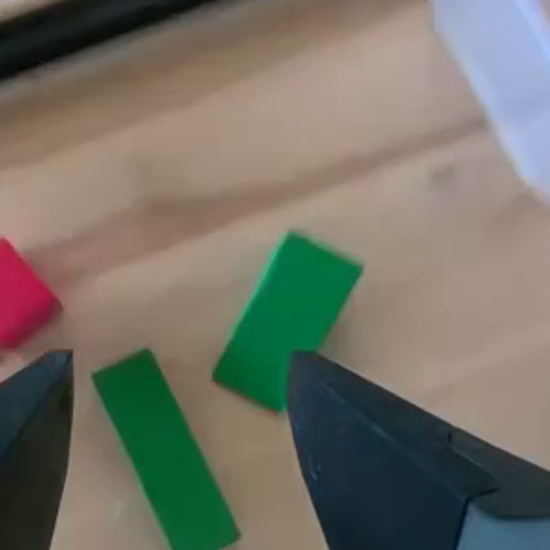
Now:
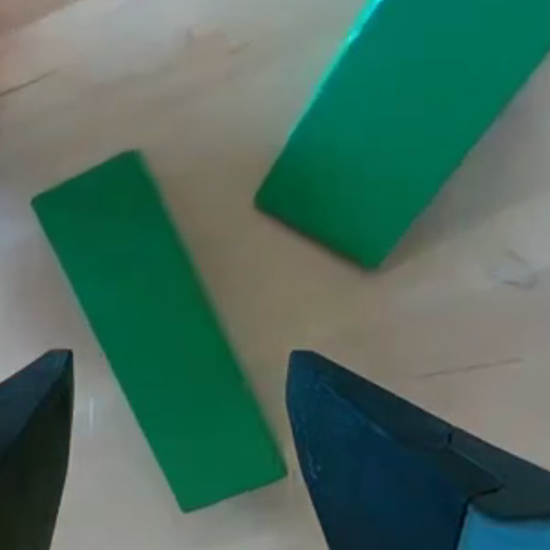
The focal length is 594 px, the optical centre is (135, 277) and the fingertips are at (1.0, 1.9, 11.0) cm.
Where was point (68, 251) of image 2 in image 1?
[113, 402]
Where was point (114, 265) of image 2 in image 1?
[138, 411]
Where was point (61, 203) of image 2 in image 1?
[109, 375]
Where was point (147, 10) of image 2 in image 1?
[149, 274]
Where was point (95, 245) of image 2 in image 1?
[128, 399]
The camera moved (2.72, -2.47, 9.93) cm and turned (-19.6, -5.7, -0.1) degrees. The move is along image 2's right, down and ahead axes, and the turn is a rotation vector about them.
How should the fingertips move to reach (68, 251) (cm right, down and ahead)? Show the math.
In image 1: (113, 402)
Lens distortion: small
Without the rotation = (113, 402) rotated by (19.6, 5.7, 0.1) degrees = (173, 196)
Parallax in x = 173 - 68 = 105 px
Pixels from centre = 173 - 135 = 38 px
Depth = (focal length * move right - pixels from centre * move ahead) / parallax = (594 * 2.72 - 38 * 9.93) / 105 = (1615.68 - 377.34) / 105 = 1238.34 / 105 = 11.8 cm
Right of the camera = (x - centre x) * depth / focal length = (68 - 135) * 11.8 / 594 = -1.3 cm
Down from the camera = (y - centre y) * depth / focal length = (251 - 277) * 11.8 / 594 = -0.5 cm
Offset = (right, down, depth) - fingertips = (-1.3, -0.5, 11.8) - (1.0, 1.9, 11.0) = (-2.3, -2.4, 0.8) cm
Between the fingers? no
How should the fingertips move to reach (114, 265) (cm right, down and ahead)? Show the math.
In image 1: (138, 411)
Lens distortion: small
Without the rotation = (138, 411) rotated by (19.6, 5.7, 0.1) degrees = (197, 205)
Parallax in x = 197 - 114 = 83 px
Pixels from centre = 197 - 135 = 62 px
Depth = (focal length * move right - pixels from centre * move ahead) / parallax = (594 * 2.72 - 62 * 9.93) / 83 = (1615.68 - 615.66) / 83 = 1000.02 / 83 = 12.0 cm
Right of the camera = (x - centre x) * depth / focal length = (114 - 135) * 12.0 / 594 = -0.4 cm
Down from the camera = (y - centre y) * depth / focal length = (265 - 277) * 12.0 / 594 = -0.2 cm
Offset = (right, down, depth) - fingertips = (-0.4, -0.2, 12.0) - (1.0, 1.9, 11.0) = (-1.4, -2.1, 1.0) cm
Between the fingers? no
